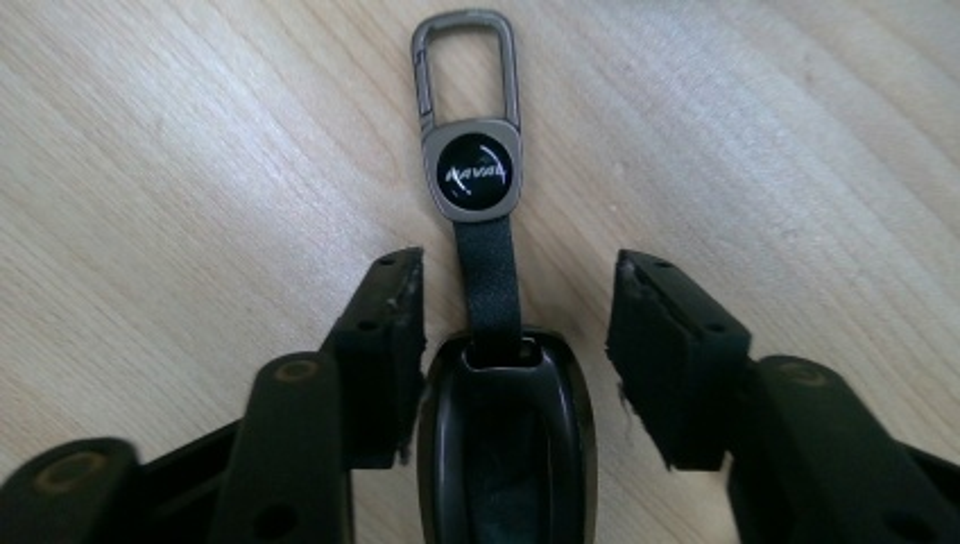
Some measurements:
> How long is the short black strap, measured along its longest visible side? [centimetres]
2.6
